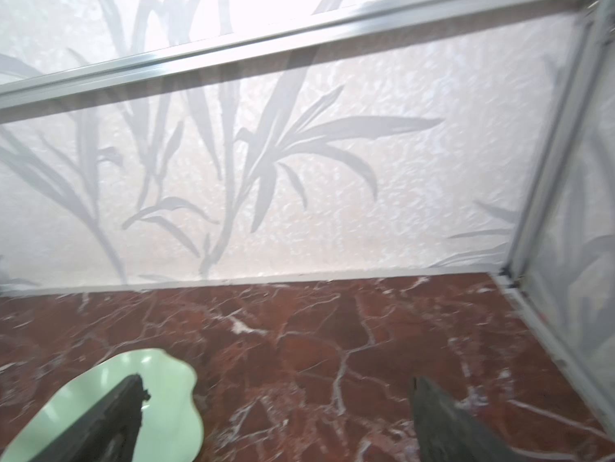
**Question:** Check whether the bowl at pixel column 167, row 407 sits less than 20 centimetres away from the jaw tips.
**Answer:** no

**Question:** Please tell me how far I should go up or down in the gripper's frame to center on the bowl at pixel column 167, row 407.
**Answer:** down by 27.6 centimetres

